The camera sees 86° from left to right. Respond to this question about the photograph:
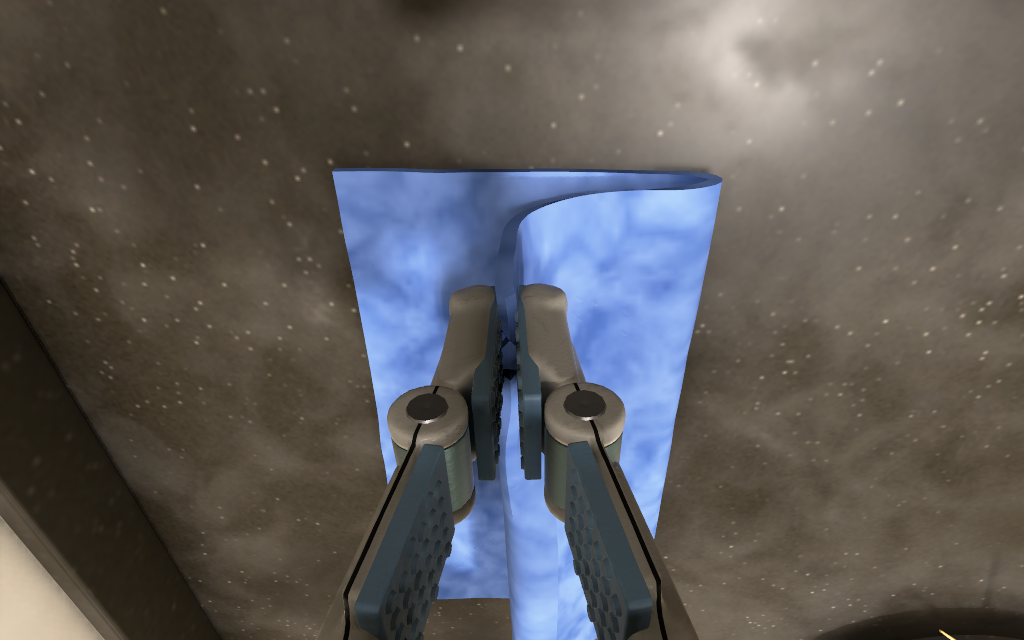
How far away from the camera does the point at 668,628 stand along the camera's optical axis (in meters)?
0.07

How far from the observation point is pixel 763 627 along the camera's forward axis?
355 mm

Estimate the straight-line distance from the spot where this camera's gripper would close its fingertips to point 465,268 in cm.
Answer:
8.7

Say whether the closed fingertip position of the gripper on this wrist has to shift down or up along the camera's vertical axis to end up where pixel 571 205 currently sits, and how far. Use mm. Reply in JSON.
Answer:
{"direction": "up", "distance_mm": 46}

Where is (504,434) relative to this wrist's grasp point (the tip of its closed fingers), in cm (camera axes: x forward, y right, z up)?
(1.9, -0.1, -2.4)

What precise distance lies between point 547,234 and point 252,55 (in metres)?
0.11

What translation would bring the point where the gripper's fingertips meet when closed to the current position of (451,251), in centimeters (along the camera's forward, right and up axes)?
(7.6, -2.3, 3.5)

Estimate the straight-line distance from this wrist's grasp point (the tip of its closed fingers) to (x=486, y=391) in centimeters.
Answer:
3.1

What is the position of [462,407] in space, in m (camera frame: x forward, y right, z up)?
(0.101, -0.009, -0.016)

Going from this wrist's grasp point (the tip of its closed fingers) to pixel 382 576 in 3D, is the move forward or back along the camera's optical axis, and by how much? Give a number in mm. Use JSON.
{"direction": "back", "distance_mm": 61}

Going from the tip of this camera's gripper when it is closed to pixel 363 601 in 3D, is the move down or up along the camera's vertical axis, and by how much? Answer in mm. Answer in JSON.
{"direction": "down", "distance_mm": 28}

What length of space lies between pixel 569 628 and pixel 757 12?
30.5 centimetres

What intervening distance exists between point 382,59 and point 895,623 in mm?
430

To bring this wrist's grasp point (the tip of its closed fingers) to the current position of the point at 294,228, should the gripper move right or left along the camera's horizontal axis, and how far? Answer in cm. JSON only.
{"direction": "left", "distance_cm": 8.5}

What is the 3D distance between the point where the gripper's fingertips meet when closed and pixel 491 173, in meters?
0.09

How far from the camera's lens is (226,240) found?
21.9cm

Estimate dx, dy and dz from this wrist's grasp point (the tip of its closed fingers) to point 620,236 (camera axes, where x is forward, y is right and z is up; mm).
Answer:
(52, 38, 37)

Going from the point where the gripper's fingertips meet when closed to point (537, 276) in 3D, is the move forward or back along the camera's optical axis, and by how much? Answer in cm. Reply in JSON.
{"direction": "forward", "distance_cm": 4.7}

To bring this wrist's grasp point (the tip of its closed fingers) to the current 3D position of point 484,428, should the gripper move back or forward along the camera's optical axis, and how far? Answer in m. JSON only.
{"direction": "back", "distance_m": 0.027}

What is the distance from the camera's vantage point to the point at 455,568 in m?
0.33
